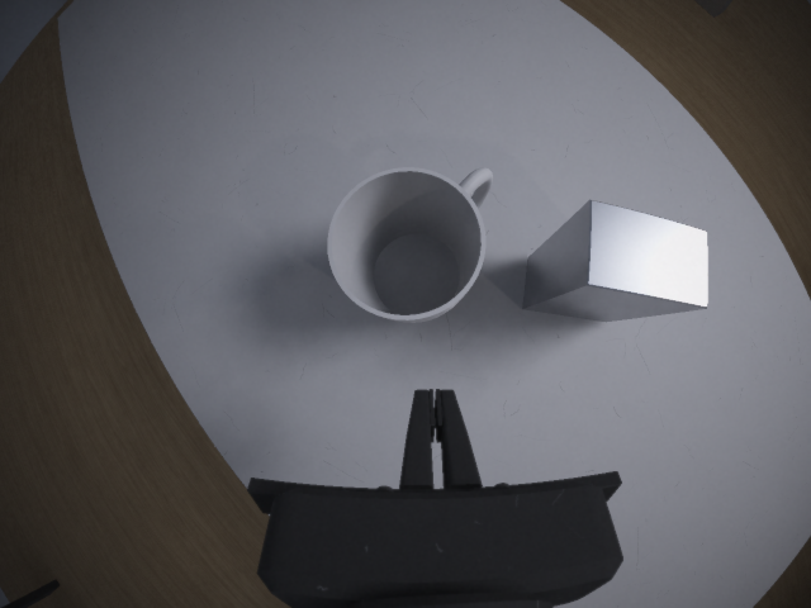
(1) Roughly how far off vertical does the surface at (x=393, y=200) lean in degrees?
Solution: 2 degrees
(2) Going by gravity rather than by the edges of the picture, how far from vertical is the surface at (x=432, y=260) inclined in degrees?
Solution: 90 degrees
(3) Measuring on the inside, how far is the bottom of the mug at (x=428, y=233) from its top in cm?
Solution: 11.2 cm
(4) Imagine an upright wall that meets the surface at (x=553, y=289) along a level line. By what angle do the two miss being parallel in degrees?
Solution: 0 degrees
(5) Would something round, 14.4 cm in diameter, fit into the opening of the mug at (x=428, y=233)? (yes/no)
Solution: No
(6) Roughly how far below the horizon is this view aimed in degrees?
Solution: 83 degrees
